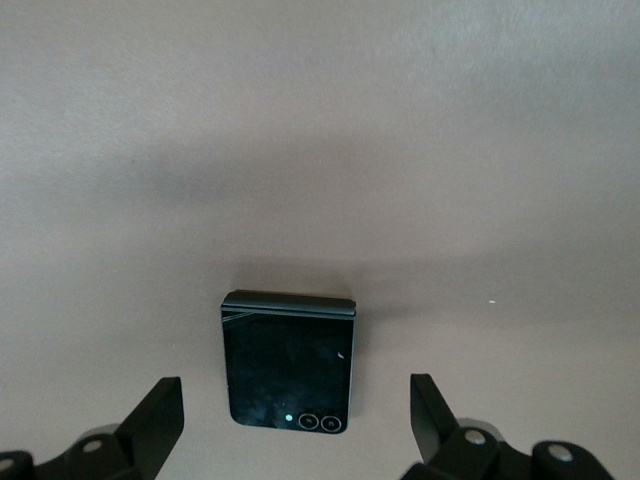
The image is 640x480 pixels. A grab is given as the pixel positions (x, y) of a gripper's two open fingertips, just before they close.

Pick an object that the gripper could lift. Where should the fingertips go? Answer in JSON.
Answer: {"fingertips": [[216, 353], [371, 366]]}

